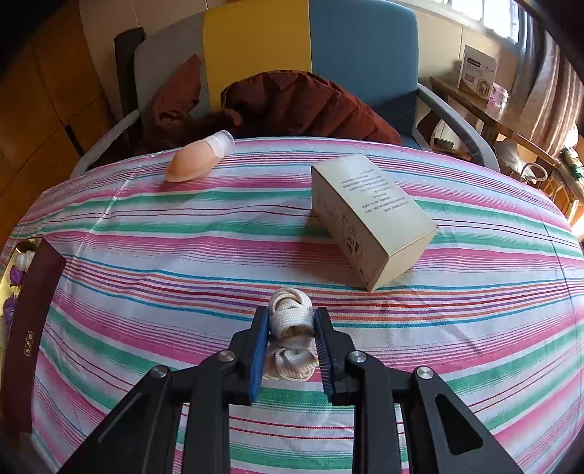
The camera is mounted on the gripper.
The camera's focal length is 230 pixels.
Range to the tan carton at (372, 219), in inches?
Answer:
5.2
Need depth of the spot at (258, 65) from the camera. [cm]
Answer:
54.9
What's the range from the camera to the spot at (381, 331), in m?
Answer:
0.143
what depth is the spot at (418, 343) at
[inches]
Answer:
5.3
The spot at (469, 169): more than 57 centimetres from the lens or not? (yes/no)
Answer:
no
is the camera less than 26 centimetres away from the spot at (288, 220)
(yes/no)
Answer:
yes
